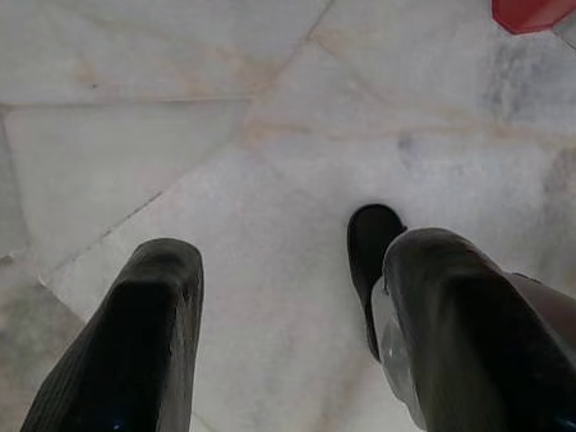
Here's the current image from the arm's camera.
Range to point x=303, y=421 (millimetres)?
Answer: 656 millimetres
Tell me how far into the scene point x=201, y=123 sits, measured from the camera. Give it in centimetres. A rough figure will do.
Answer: 65 centimetres
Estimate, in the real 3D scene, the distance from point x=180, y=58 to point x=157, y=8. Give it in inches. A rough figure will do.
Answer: 3 inches
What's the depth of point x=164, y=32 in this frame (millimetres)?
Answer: 648 millimetres
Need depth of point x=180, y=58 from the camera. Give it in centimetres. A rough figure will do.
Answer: 65 centimetres
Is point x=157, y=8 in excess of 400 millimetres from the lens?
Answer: yes
